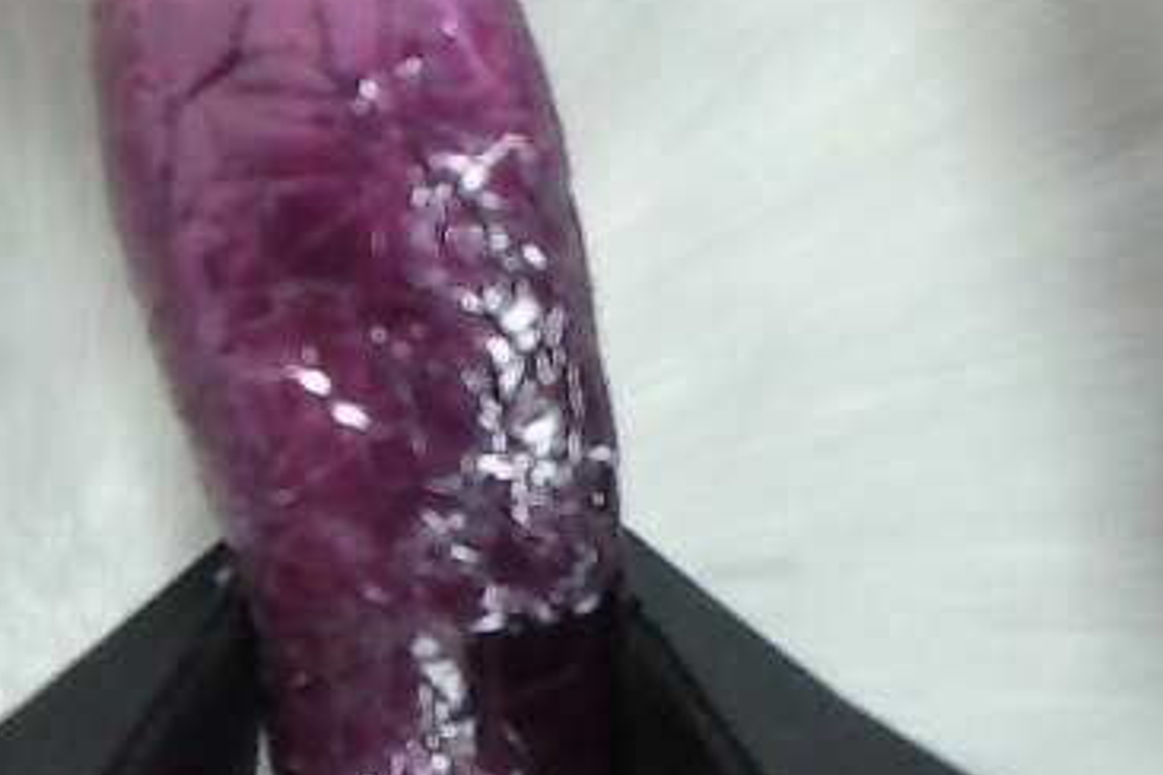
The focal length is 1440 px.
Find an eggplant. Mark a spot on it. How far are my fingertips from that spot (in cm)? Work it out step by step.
Where the fingertips would meet: pixel (430, 575), depth ≈ 13.3 cm
Eggplant: pixel (332, 131), depth ≈ 9.8 cm
Ahead = object depth - fingertip depth = 9.8 - 13.3 = -3.5 cm
Right of the fingertips ≈ -0.7 cm
Down from the fingertips ≈ -3.7 cm
Total distance = √(ahead² + right² + down²) = √((-3.5)² + (-0.7)² + (-3.7)²) = 5.1 cm
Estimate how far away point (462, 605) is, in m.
0.105
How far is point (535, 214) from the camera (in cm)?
10.2
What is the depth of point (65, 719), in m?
0.094
